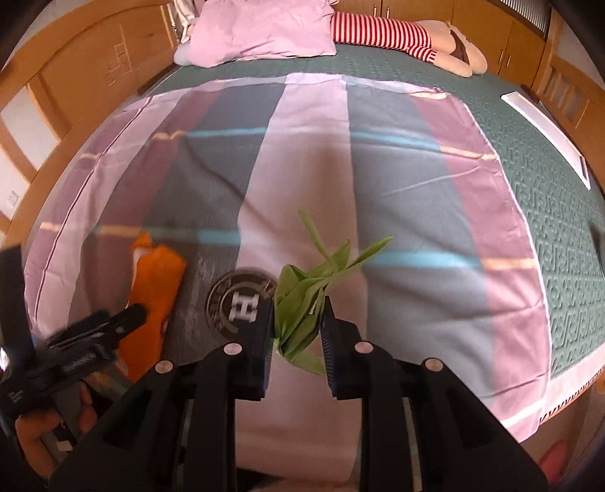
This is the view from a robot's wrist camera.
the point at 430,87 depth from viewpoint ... 0.439 m
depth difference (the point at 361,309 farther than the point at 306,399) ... 0.034 m
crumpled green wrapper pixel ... 303,303
